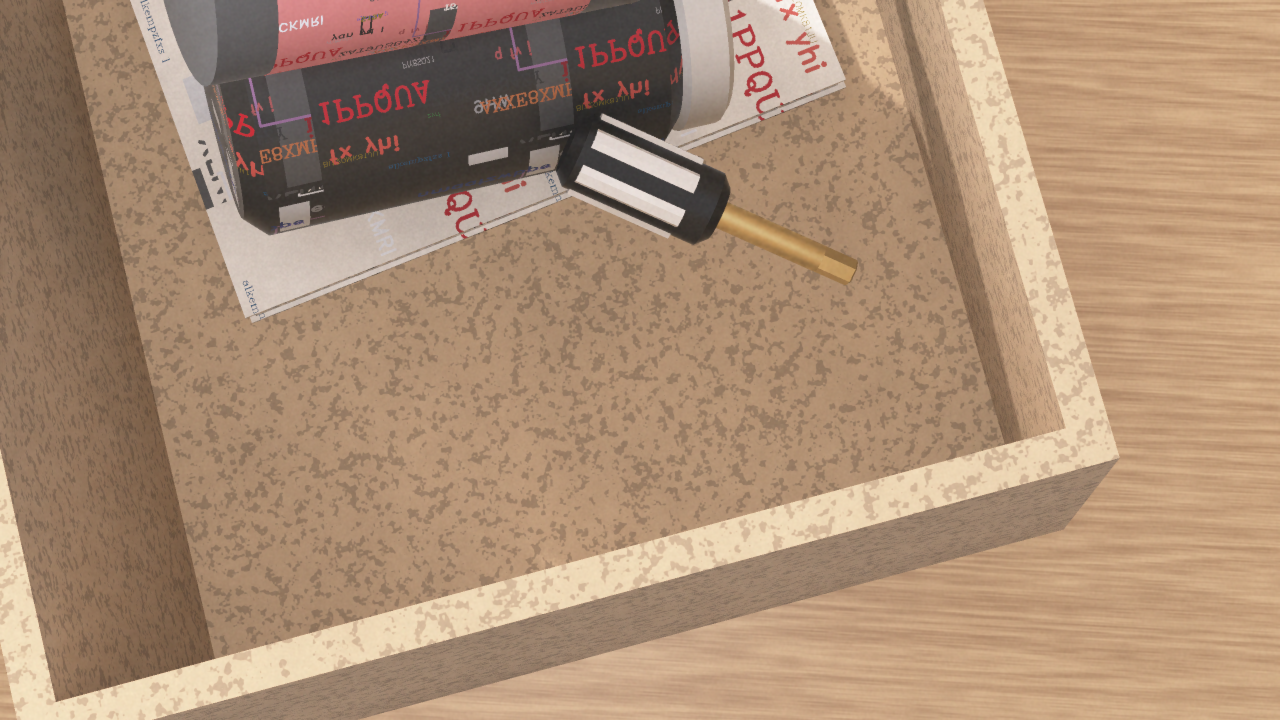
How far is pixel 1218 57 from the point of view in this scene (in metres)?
0.777

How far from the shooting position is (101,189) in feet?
2.592

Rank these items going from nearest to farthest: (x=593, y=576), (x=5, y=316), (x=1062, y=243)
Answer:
(x=593, y=576), (x=5, y=316), (x=1062, y=243)

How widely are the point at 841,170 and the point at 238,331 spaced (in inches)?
7.37

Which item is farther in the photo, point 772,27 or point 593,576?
point 772,27

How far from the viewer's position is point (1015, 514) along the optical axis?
2.185 ft

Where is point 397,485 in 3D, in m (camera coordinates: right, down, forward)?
(-0.072, 0.037, 0.774)

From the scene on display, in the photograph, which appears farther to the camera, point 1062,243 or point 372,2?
point 1062,243

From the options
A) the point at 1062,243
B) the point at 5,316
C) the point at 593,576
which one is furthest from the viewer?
the point at 1062,243

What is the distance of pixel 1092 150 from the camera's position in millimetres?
776

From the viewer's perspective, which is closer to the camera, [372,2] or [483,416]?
[372,2]

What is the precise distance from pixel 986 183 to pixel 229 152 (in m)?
0.213

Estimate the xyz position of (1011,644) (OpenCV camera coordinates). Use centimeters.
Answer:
(10.7, 8.2, 75.5)

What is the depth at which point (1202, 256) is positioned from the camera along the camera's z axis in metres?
0.768

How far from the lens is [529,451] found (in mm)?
773

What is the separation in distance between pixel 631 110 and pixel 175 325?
0.167 m

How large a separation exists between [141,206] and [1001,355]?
10.65 inches

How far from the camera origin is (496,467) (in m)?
0.773

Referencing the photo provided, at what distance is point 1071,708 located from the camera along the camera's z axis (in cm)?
75.0

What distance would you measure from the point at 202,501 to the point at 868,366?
0.663ft

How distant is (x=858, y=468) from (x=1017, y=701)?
81 millimetres

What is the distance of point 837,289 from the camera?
77.3 centimetres

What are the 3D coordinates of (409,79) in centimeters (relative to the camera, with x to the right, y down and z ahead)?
(-6.1, -7.4, 68.8)
